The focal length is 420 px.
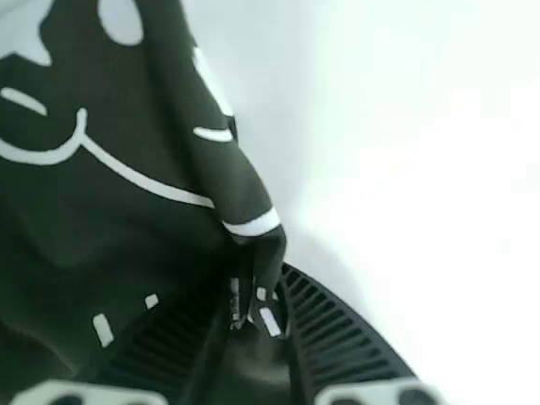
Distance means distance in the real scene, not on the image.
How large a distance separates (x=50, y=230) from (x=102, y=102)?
0.04m

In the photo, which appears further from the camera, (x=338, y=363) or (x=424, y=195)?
(x=424, y=195)

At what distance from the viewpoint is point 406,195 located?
128 mm

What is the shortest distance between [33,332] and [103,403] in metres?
0.08

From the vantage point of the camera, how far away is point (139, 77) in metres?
0.12

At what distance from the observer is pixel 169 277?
13.6cm

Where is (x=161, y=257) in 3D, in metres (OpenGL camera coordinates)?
(-0.034, -0.017, -0.134)

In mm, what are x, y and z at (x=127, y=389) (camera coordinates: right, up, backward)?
(-27, -35, -81)

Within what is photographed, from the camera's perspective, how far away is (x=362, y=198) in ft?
0.42

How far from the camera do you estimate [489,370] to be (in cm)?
15.3

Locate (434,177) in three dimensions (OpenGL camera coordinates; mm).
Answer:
(49, 8, -126)

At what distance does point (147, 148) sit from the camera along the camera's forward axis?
12.1 cm

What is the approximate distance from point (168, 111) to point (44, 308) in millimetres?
77

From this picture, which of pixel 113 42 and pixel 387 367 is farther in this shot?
pixel 113 42

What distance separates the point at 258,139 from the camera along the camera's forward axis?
0.12 metres

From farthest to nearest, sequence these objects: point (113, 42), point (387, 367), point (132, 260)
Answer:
point (132, 260) > point (113, 42) > point (387, 367)

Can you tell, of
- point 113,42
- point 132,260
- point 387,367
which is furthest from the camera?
point 132,260

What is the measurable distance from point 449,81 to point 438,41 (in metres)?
0.01

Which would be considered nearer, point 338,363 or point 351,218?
point 338,363

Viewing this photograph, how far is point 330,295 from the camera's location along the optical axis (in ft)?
0.37

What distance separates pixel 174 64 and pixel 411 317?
0.361ft

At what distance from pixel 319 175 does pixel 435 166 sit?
0.112 feet

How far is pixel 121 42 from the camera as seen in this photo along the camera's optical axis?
0.367ft
